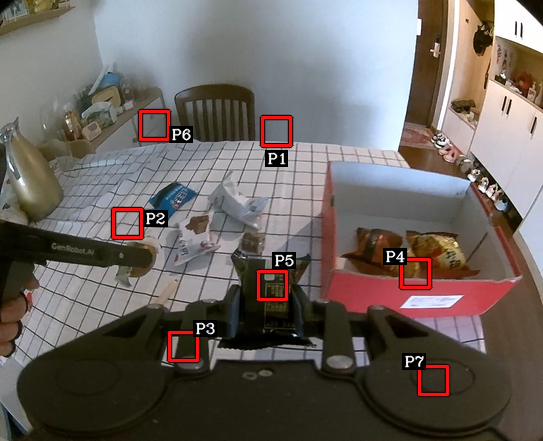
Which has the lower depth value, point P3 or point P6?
point P3
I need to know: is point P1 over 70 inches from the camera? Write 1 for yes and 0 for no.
0
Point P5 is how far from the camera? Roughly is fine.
approximately 5 inches
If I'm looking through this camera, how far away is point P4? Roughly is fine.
approximately 13 inches
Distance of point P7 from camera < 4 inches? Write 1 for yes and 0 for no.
1
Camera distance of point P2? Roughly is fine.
approximately 19 inches
